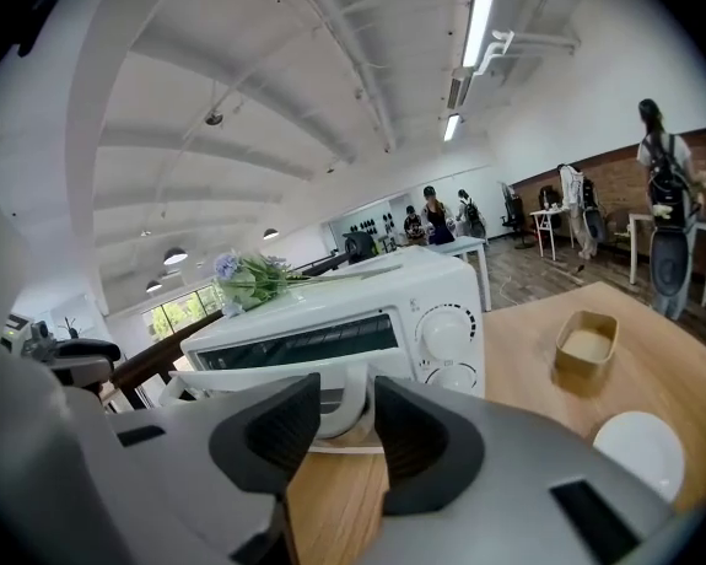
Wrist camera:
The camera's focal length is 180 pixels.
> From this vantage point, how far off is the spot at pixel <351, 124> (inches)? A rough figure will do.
roughly 141 in
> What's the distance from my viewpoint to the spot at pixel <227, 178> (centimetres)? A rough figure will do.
roughly 393 cm
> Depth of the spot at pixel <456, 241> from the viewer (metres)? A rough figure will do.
roughly 2.11 m
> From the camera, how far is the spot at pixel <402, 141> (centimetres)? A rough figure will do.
roughly 482 cm
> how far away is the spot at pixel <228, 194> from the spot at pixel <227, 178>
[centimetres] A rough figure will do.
roughly 83 cm
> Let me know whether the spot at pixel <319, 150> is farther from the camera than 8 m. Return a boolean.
false
